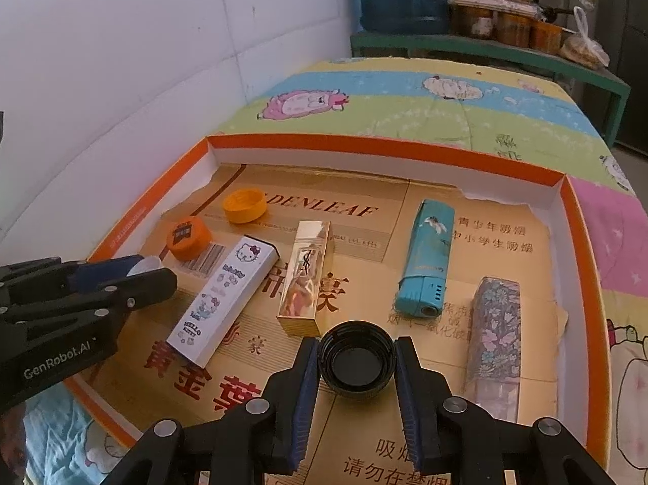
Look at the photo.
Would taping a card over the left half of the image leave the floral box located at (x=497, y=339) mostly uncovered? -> yes
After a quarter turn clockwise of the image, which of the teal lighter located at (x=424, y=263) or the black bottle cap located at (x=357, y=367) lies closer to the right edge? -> the teal lighter
